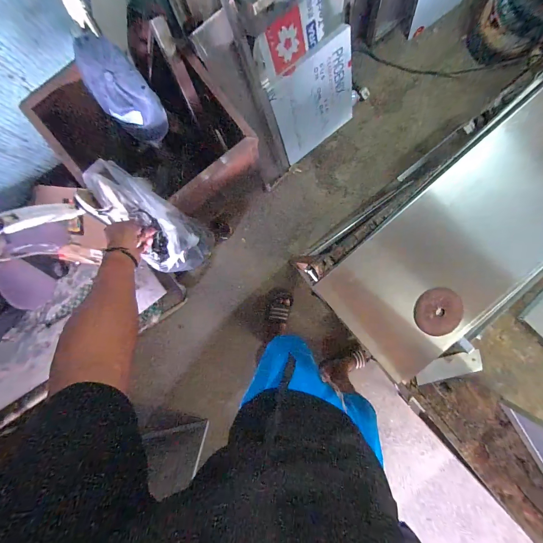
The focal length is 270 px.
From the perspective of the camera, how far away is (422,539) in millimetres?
1406

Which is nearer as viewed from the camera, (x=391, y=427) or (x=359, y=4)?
(x=359, y=4)

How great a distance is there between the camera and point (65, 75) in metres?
0.73

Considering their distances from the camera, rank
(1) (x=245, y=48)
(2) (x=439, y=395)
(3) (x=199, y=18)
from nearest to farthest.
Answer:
(2) (x=439, y=395) < (3) (x=199, y=18) < (1) (x=245, y=48)

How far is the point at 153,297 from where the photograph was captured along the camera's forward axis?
104.3 cm

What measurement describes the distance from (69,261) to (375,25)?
164.7cm

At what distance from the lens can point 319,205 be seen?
1367mm

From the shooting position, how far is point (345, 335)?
124.6 centimetres

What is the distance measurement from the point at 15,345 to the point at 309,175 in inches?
58.19

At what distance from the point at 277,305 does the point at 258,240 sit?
346 mm

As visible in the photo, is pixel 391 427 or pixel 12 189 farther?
pixel 391 427

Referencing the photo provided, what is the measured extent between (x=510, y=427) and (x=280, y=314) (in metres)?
0.95

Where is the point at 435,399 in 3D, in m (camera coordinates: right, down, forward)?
(0.337, 0.263, 0.560)

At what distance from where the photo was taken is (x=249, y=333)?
56.18 inches

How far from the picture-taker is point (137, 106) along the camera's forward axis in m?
0.63

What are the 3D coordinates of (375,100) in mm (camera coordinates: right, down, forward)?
(516, -851, 1354)

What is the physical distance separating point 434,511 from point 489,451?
126.1 cm

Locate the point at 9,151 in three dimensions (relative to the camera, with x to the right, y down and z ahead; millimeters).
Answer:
(-794, -364, 825)

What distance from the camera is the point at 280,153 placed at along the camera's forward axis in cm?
122.1

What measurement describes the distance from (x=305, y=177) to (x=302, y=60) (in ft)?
1.54

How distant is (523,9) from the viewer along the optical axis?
1.10 m

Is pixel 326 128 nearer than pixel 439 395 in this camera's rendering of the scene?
No

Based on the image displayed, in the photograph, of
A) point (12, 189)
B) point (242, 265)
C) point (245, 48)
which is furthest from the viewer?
point (242, 265)
